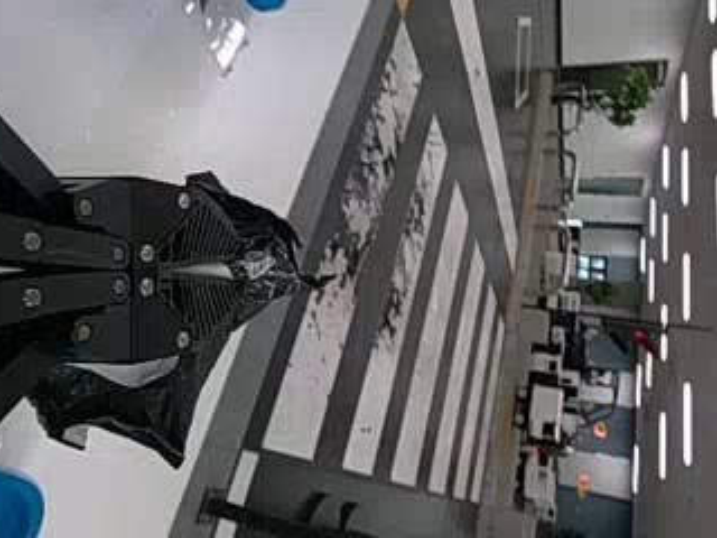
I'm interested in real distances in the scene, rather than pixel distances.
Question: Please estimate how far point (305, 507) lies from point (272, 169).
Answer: 197 centimetres

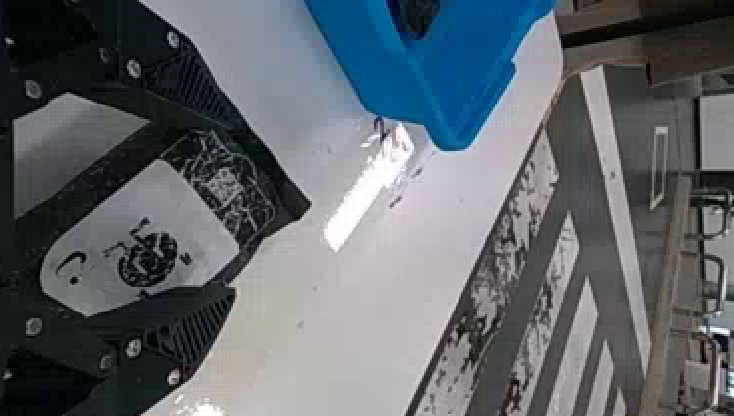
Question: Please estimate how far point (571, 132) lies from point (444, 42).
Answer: 307 centimetres

